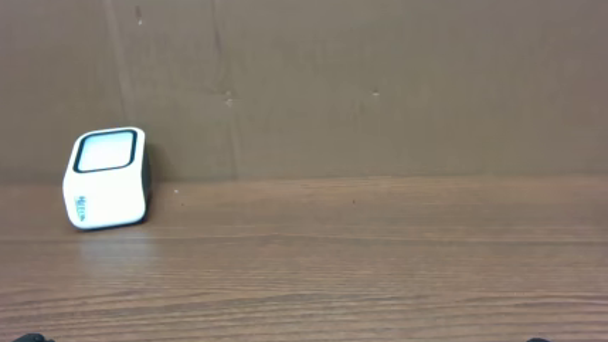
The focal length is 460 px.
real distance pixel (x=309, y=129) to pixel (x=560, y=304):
0.360 m
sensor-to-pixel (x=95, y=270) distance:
0.465 m
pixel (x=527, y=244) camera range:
0.460 m
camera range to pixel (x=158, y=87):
0.621 m
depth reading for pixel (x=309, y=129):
0.622 m
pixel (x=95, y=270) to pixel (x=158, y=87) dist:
0.266 m
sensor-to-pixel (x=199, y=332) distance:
0.370 m
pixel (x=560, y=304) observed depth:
0.375 m
